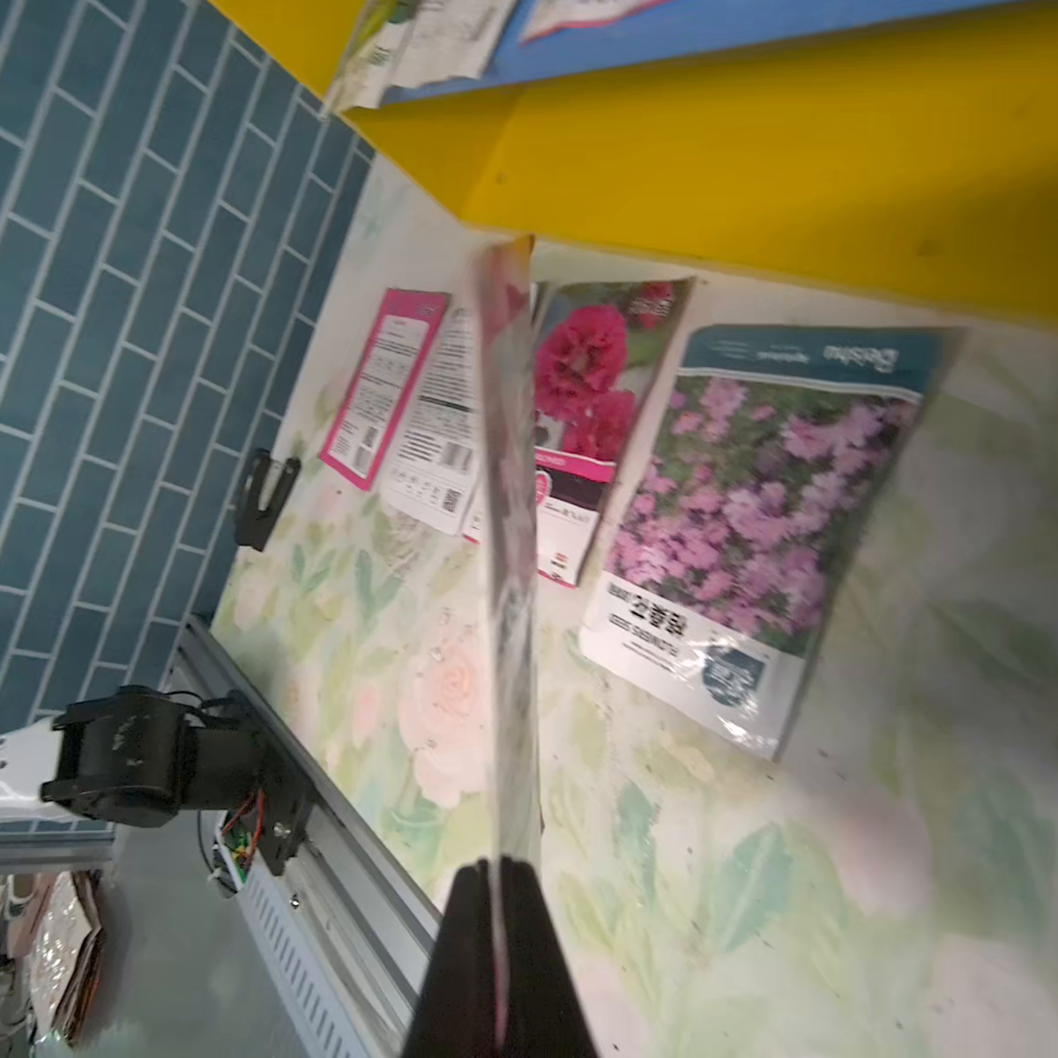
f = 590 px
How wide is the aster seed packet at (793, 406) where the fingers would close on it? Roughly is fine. Approx. 0.10 m.
